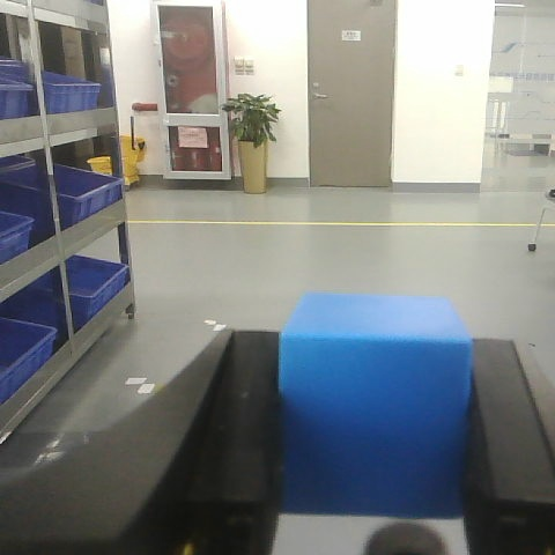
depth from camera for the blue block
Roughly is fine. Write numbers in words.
Nine centimetres
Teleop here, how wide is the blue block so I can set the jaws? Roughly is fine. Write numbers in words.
Three centimetres
